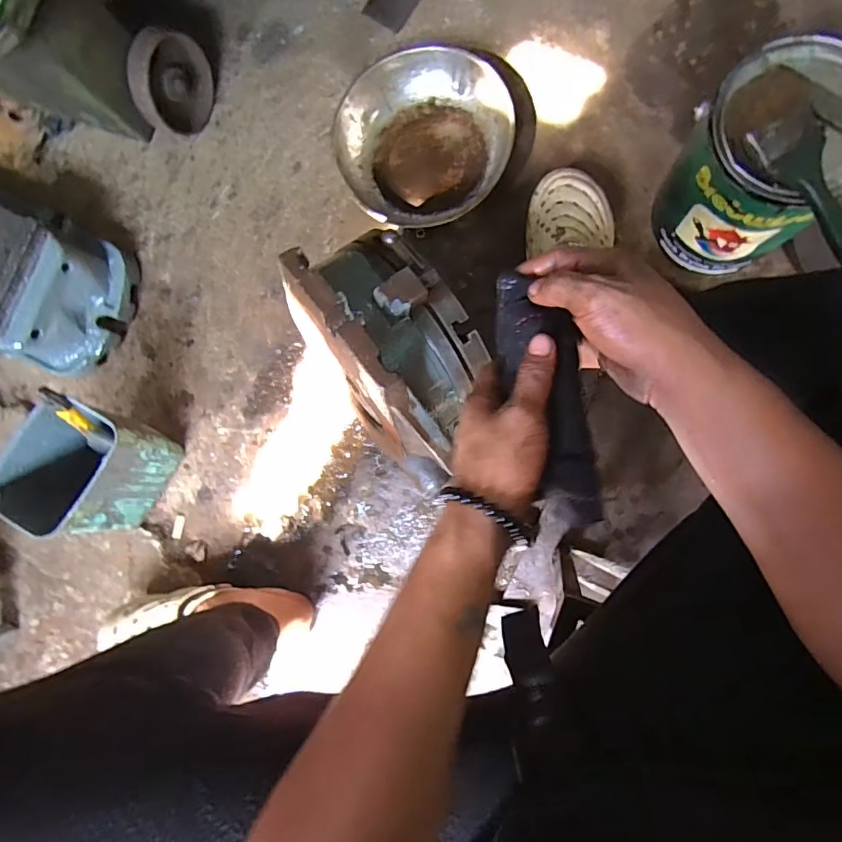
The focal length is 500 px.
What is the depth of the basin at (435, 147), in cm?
70.4
